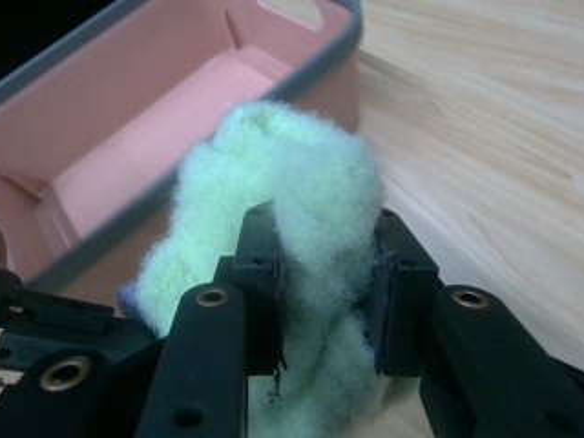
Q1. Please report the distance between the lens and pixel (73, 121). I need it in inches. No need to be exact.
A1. 13 in

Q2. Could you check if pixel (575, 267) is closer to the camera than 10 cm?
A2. no

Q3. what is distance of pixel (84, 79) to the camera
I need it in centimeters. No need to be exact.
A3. 32 cm

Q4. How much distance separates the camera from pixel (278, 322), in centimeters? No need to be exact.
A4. 8 cm

